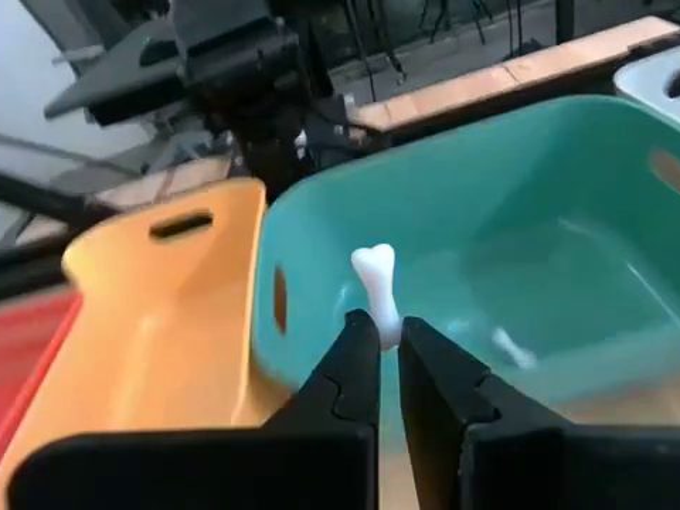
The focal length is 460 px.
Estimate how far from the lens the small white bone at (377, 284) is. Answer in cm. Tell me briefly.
About 11.7 cm.
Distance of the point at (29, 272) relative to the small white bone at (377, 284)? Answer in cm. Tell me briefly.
That's roughly 44.8 cm.
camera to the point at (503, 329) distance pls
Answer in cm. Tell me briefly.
That's 24.4 cm.
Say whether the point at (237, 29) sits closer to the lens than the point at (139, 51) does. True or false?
True
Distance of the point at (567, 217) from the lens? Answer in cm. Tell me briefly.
It's 27.9 cm away.
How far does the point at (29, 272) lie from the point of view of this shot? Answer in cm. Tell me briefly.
About 44.4 cm.
